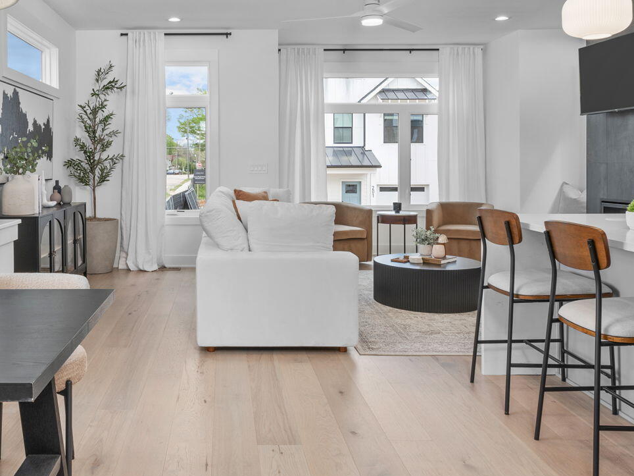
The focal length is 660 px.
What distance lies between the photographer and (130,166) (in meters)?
6.92

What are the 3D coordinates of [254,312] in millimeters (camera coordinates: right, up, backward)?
(-394, -436, -4051)

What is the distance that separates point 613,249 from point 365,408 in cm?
139

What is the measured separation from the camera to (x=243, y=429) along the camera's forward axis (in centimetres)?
293

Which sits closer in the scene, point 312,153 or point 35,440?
point 35,440

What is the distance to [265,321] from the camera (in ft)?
13.3

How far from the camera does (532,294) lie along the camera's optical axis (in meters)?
3.22

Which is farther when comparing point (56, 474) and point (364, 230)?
point (364, 230)

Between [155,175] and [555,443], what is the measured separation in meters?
5.04

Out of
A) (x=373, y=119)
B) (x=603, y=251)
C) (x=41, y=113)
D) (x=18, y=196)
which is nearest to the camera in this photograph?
(x=603, y=251)

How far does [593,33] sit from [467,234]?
3.57m

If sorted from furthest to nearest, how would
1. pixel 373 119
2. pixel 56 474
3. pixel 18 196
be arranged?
pixel 373 119 → pixel 18 196 → pixel 56 474

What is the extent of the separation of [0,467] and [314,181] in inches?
225

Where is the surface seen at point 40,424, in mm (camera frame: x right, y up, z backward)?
(-859, -573, -2029)

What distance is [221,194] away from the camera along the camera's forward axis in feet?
15.1

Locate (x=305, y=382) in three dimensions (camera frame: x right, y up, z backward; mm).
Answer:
(-79, -738, -3588)

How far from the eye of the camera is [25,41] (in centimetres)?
530

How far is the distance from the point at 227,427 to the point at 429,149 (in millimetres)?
6205

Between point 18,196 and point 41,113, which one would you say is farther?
point 41,113

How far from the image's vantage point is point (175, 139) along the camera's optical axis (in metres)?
7.20

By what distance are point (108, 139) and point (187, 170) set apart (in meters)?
0.94

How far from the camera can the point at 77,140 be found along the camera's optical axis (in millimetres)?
6680

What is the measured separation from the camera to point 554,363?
3207mm
